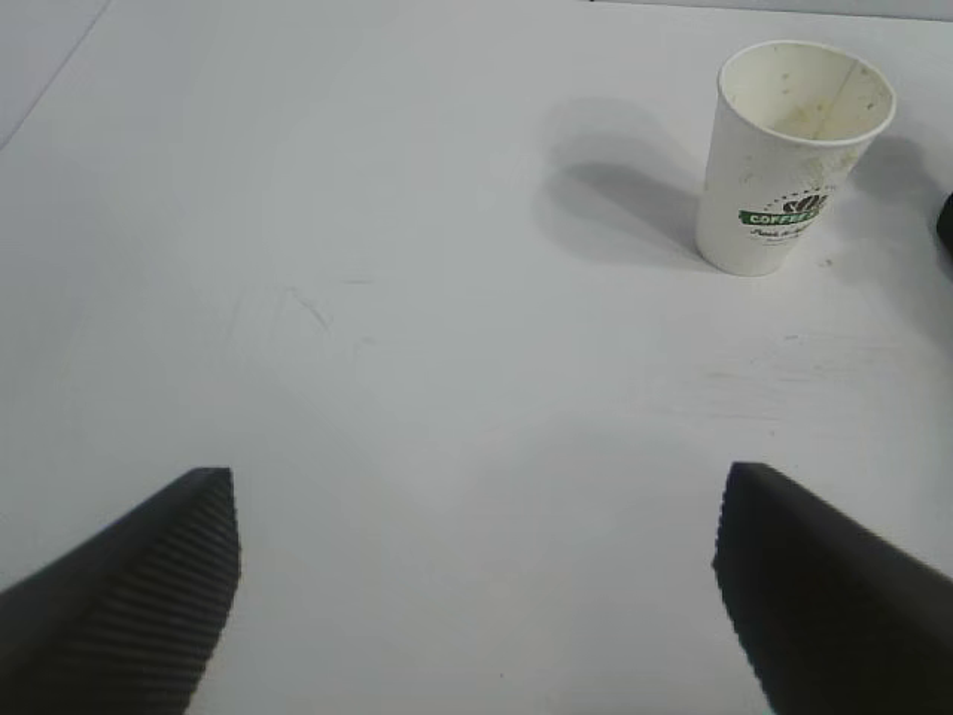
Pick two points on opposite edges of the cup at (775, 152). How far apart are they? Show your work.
Actual size: about 7.5 cm
Endpoints: (718, 109), (831, 194)
Size in pixels = sqrt((831 - 718)^2 + (194 - 109)^2) = 141 px
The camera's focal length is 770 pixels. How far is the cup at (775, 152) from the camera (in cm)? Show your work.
Distance from the camera = focal length * actual size / size in pixels = 770 * 7.5 / 141 = 41.0 cm
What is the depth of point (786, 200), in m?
0.414
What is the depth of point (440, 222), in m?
0.503
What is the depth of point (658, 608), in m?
0.360
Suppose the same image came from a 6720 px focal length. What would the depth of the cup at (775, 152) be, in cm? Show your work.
Distance from the camera = focal length * actual size / size in pixels = 6720 * 7.5 / 141 = 357.4 cm
